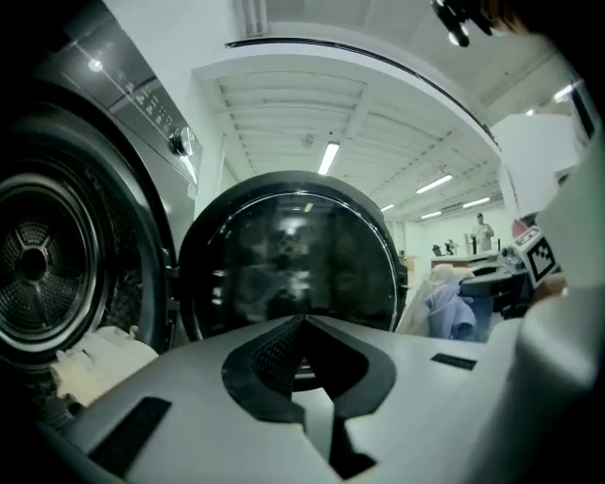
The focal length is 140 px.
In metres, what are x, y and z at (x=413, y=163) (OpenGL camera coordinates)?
(2.715, 2.017, -2.625)

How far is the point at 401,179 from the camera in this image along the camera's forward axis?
3.21 metres

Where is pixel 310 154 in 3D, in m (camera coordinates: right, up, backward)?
(0.208, 1.993, -2.774)

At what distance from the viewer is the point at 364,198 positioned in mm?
236

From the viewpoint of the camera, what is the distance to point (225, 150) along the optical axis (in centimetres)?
206.9

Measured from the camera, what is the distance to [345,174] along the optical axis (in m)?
3.52

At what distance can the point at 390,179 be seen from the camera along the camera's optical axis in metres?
3.54

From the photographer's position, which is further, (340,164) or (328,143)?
(340,164)

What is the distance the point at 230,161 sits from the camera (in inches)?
93.73

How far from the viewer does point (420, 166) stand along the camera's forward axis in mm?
2487

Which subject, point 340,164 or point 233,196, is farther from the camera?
point 340,164

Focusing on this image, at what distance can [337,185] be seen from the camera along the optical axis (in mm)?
226

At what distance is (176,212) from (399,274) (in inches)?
18.77

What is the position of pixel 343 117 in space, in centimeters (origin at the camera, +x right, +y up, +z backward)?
(67.9, 205.5, -176.7)

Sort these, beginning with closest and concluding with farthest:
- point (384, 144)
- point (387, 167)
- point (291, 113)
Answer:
point (291, 113)
point (384, 144)
point (387, 167)

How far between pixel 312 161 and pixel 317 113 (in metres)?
1.27

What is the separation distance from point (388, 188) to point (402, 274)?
5039 mm

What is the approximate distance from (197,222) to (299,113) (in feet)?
8.31

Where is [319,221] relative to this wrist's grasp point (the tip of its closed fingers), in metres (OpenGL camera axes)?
(0.023, 0.095, -0.128)

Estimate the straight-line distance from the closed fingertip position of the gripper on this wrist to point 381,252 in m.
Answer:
0.18

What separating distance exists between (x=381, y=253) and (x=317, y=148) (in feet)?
10.16

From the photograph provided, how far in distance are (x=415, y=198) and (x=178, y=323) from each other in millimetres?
6642

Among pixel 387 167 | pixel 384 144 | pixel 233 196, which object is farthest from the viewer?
pixel 387 167

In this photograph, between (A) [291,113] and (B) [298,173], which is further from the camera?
(A) [291,113]

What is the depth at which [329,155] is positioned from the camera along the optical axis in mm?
2296

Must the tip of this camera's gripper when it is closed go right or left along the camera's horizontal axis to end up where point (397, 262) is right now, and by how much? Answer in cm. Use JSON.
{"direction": "right", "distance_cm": 17.4}
